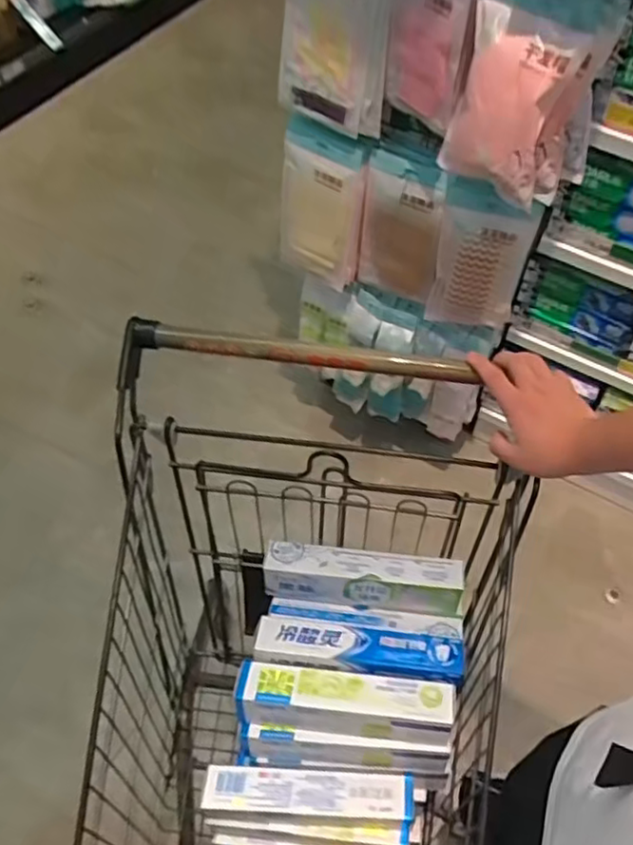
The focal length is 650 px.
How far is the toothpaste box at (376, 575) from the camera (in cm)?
74.6
